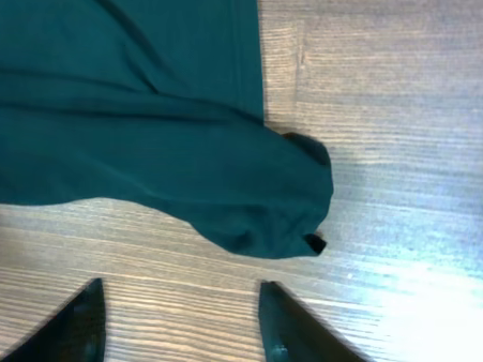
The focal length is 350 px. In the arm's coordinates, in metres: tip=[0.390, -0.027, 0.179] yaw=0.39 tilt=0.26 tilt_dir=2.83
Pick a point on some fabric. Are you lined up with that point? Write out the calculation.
Fabric: at (55, 89)
Going straight down, the gripper lands at: (238, 152)
Error right in the image: about -0.158 m
Error up in the image: about 0.047 m
Image right, in the arm's axes = (cos(yaw), sin(yaw)) = (cos(0.39), sin(0.39)) = (0.925, 0.380)
Image up, in the arm's axes = (-sin(yaw), cos(yaw)) = (-0.380, 0.925)
Move = error right * image right + error up * image up = -0.158 * (0.925, 0.380) + 0.047 * (-0.380, 0.925) = (-0.164, -0.017) m
New position = tip + move = (0.390, -0.027) + (-0.164, -0.017) = (0.226, -0.044) m
Distance to move = sqrt((-0.164)^2 + (-0.017)^2) = 0.165 m
Lined up (within 0.02 m)? 0.165 >= 0.02, so no
